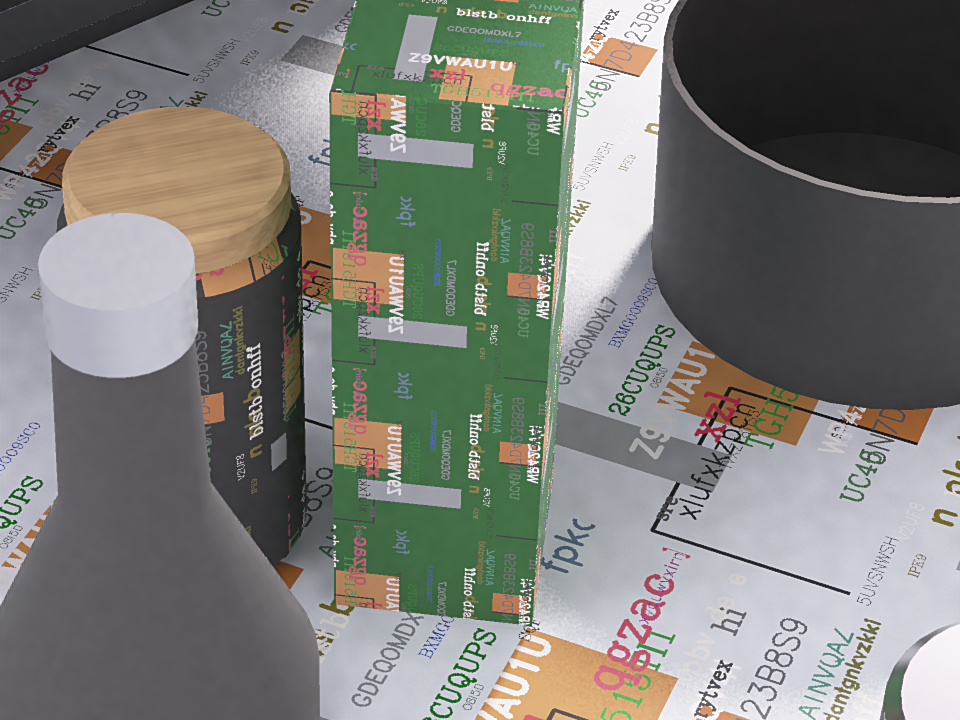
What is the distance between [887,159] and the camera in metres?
1.037

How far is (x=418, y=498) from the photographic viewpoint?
2.669 ft

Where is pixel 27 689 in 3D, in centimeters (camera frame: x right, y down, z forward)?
(-9.6, 7.0, 55.3)

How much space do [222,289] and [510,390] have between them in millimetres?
91

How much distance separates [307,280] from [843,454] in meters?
0.211

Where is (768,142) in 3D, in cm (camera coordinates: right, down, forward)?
(11.5, -8.7, 104.3)

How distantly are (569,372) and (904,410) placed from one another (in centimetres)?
12.0

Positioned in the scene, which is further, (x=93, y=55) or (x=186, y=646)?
(x=93, y=55)

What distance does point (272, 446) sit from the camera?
82.0 cm

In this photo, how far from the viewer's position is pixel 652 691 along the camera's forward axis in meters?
0.826

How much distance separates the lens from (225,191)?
30.37 inches

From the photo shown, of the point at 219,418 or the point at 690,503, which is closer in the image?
the point at 219,418

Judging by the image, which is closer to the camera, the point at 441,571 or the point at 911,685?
the point at 911,685

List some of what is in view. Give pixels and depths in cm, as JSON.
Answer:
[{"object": "box", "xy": [449, 298], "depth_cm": 75.9}]

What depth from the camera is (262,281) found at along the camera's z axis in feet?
2.541

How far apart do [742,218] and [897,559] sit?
129 mm

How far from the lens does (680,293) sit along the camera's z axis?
3.135 feet

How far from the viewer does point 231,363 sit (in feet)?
2.579
